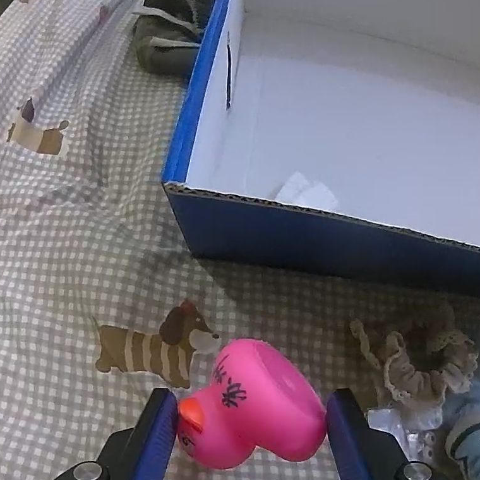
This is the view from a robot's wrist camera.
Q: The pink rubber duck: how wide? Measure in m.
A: 0.036 meters
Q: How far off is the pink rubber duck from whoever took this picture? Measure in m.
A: 0.107 meters
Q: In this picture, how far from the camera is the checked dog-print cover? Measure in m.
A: 0.223 meters
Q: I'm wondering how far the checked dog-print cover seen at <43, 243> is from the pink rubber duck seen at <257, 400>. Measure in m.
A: 0.188 meters
